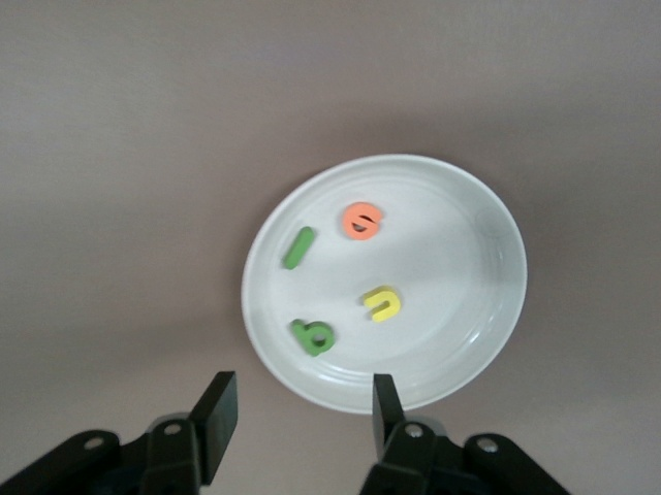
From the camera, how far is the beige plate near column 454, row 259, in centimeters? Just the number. 29.2
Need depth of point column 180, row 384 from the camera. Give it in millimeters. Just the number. 317
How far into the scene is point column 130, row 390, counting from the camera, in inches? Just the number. 12.4
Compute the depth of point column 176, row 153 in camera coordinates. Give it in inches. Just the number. 10.1
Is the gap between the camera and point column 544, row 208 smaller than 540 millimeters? Yep.
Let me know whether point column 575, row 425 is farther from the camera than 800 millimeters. Nope.
